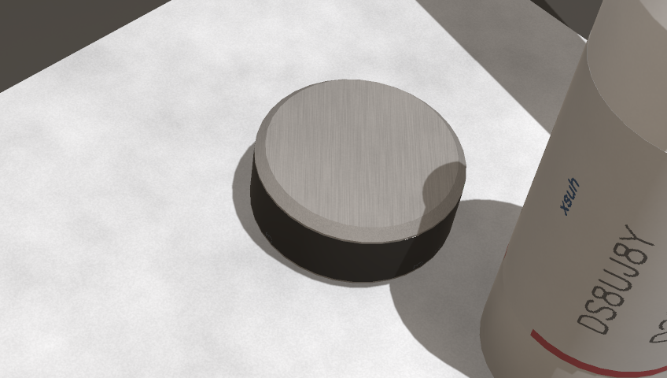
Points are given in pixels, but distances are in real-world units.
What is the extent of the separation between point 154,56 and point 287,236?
5.00 inches

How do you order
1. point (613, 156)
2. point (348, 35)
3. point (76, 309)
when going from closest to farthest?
point (613, 156) → point (76, 309) → point (348, 35)

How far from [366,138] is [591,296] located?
127 mm

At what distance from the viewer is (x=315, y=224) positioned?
1.477 ft

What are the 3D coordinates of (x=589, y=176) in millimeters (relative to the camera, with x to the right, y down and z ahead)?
(77, -4, 359)

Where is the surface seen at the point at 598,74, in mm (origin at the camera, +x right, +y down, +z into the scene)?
(76, -33, 343)

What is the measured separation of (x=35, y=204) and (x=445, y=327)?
171 millimetres

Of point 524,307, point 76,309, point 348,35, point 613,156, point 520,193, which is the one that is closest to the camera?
point 613,156

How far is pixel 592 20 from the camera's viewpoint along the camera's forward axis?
59.4cm

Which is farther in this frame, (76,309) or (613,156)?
(76,309)

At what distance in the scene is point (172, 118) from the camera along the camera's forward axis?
518 millimetres

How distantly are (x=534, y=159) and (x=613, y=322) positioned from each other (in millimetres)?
149

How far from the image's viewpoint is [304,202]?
453 mm

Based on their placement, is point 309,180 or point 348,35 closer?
point 309,180

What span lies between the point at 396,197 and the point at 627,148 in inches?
5.29

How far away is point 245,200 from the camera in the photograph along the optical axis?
0.495 meters

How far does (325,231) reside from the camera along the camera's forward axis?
0.449m

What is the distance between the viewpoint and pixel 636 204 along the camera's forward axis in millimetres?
350

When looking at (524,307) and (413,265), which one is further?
(413,265)

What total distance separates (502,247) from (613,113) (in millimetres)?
163

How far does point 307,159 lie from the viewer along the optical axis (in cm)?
46.6

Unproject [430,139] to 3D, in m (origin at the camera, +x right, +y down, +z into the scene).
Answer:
(0.039, -0.020, 0.481)

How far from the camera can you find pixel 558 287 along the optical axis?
396mm
